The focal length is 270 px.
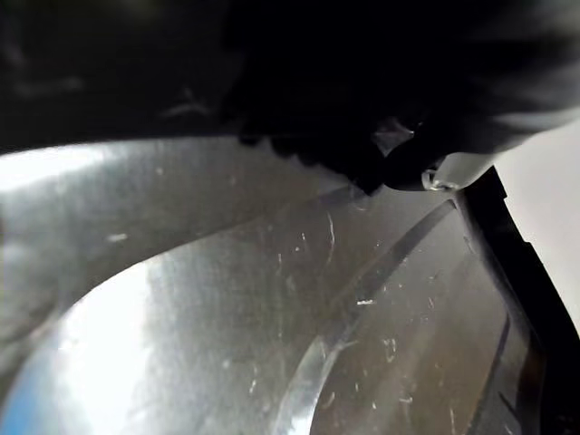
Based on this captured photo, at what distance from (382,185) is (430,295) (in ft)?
0.17

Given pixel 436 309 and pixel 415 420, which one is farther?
pixel 436 309

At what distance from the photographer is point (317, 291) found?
0.08 m

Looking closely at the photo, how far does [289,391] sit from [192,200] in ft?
0.16

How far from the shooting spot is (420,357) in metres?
0.10

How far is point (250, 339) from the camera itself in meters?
0.06

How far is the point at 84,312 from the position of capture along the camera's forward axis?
0.05m

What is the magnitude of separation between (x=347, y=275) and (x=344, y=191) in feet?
0.09

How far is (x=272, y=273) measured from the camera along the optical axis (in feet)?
0.23

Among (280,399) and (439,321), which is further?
(439,321)

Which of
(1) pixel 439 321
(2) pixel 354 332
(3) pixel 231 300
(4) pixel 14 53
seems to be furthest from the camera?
(1) pixel 439 321

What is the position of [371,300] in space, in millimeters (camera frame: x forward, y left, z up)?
(92, -25, -26)

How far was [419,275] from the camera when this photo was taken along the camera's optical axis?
11.3 centimetres

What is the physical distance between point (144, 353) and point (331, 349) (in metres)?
0.05

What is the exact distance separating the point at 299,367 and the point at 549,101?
0.07 metres

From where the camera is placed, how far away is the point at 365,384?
0.08 meters

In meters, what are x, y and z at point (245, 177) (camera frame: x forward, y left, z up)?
(0.069, 0.013, 0.012)

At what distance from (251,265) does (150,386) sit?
0.100 ft

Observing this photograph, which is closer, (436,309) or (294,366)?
(294,366)

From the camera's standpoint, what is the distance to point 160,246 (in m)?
0.05

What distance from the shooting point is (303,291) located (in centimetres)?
7.5

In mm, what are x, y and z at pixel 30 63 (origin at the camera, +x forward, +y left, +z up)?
(43, 42, 25)

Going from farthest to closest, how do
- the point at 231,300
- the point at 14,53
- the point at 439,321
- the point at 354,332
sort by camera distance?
1. the point at 439,321
2. the point at 354,332
3. the point at 231,300
4. the point at 14,53
